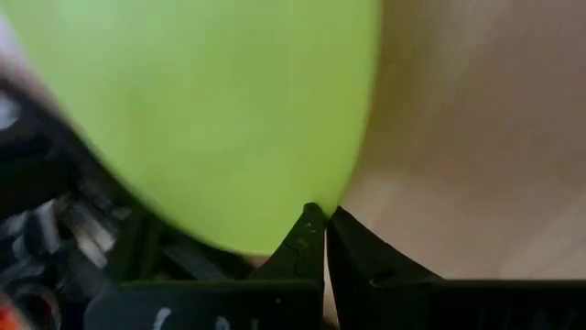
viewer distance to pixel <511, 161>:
109 mm.
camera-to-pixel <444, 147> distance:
119 mm.
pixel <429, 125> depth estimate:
119 mm.
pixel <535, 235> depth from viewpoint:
114 mm.
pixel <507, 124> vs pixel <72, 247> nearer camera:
Pixel <507, 124>.
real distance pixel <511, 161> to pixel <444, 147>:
23 mm.
